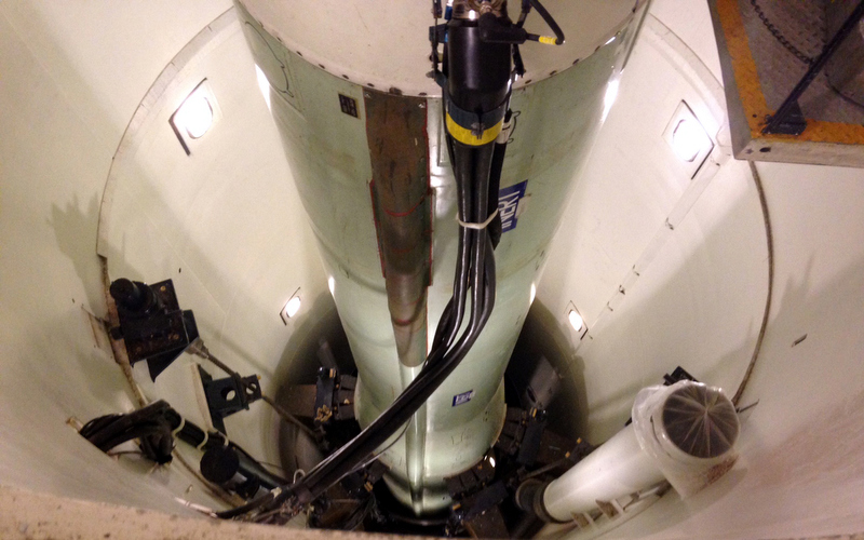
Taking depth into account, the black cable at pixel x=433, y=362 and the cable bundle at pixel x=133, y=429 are 1.21 m apart.
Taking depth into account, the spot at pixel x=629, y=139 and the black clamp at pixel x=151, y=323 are 2.69 m apart.
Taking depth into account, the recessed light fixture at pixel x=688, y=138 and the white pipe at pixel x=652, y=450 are 1.63 m apart.
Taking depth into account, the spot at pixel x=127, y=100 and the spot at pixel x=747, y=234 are 2.96 m apart.
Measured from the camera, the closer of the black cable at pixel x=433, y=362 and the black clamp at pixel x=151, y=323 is the black cable.
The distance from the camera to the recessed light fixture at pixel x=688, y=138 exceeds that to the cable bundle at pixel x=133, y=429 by 0.82 m.
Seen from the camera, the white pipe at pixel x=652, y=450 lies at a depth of 2.49 m.
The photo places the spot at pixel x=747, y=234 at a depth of 2.98 m.
